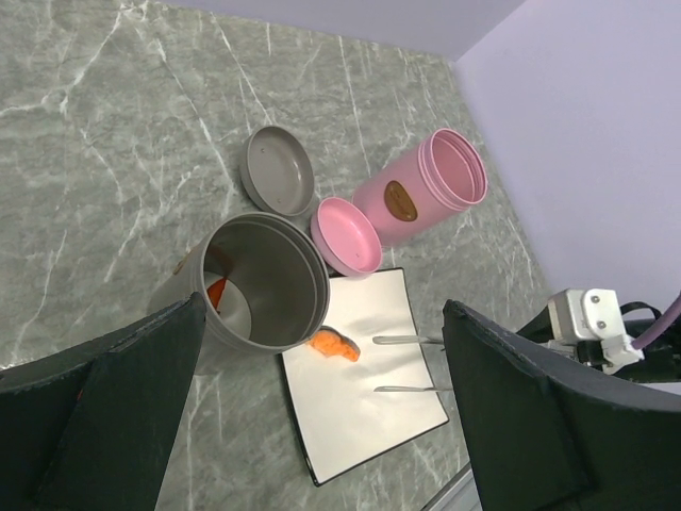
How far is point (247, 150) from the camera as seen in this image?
1.528 ft

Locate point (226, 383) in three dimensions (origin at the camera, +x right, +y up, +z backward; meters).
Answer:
(-0.113, -0.126, -0.417)

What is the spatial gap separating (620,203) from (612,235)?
64 millimetres

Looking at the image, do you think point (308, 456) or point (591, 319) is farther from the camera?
point (308, 456)

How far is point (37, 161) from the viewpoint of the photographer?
38.1 cm

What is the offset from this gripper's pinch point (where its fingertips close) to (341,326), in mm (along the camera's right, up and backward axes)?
(8, -65, -357)

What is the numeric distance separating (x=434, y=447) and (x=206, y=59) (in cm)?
58.9

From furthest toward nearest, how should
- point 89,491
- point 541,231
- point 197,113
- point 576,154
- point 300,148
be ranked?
point 541,231
point 576,154
point 300,148
point 197,113
point 89,491

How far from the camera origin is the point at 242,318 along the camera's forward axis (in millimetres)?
441

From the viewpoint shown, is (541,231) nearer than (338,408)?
No

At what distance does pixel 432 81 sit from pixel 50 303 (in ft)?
2.598

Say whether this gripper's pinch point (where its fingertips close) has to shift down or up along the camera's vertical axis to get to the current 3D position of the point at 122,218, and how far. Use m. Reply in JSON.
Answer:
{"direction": "up", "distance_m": 0.057}

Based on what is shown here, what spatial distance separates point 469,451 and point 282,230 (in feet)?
0.814

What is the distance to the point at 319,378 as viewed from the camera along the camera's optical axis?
0.465 meters

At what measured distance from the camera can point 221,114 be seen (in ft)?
1.707

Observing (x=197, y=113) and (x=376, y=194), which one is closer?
(x=197, y=113)

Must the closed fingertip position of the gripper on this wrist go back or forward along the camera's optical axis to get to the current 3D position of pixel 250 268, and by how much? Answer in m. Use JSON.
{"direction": "forward", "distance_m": 0.251}

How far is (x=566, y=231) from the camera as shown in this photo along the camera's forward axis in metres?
0.876

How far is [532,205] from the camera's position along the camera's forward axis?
916 millimetres

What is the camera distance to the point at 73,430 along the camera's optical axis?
0.253ft

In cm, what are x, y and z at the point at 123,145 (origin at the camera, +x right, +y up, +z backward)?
(-22.6, 11.9, -43.4)

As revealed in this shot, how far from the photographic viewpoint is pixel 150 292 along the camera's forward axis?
0.402 metres

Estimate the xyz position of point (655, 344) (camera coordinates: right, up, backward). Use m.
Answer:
(0.264, -0.072, -0.344)

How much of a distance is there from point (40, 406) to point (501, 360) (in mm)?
91

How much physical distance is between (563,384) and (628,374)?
355 millimetres

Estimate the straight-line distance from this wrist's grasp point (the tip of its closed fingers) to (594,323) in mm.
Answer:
255

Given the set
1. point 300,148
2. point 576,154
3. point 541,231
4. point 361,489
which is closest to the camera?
point 361,489
